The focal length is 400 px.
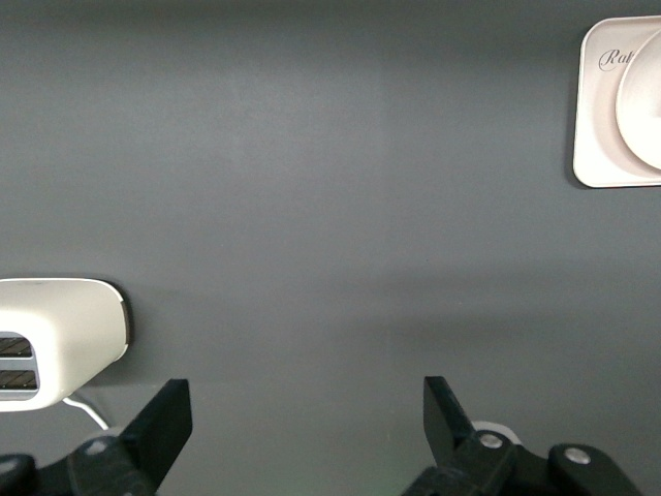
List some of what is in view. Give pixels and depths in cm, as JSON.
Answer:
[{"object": "tray", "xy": [594, 155], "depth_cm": 56.4}, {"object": "cream toaster", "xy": [62, 330], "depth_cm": 47.7}]

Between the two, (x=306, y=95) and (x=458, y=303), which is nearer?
(x=306, y=95)

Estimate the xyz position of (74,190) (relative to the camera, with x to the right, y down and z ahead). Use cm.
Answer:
(-38.7, -9.2, 59.4)

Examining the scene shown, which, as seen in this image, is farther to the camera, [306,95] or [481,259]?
[481,259]

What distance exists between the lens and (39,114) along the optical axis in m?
0.57

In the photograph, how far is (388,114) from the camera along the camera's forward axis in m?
0.56

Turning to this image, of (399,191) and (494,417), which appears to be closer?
(399,191)

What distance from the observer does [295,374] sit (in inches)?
25.12

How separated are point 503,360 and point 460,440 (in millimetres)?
573

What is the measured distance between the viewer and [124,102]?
56.9cm

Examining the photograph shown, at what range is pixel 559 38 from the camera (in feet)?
1.77

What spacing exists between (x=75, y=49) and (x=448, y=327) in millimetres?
675

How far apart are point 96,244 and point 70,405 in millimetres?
282

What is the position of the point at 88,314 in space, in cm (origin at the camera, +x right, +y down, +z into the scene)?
(-32.8, 8.3, 53.1)

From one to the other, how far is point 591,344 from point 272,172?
555 mm

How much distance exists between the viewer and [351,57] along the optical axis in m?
0.55

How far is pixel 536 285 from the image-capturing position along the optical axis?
602 millimetres

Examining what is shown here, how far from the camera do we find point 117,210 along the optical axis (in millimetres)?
598
